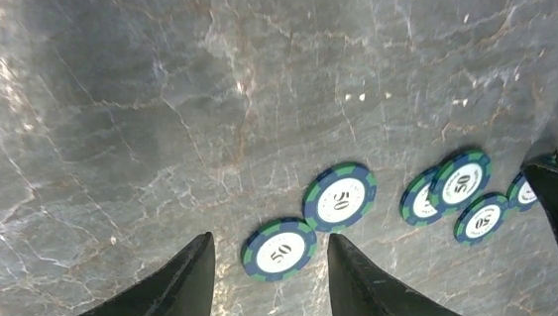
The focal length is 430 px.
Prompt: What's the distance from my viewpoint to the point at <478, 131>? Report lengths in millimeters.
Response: 228 mm

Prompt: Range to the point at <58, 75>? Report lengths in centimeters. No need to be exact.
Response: 14 cm

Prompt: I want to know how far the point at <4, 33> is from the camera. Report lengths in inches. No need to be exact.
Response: 5 in

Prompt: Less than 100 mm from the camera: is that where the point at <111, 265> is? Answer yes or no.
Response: No

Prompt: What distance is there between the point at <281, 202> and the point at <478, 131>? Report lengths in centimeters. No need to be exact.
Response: 11 cm

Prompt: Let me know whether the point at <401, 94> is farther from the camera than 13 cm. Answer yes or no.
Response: Yes

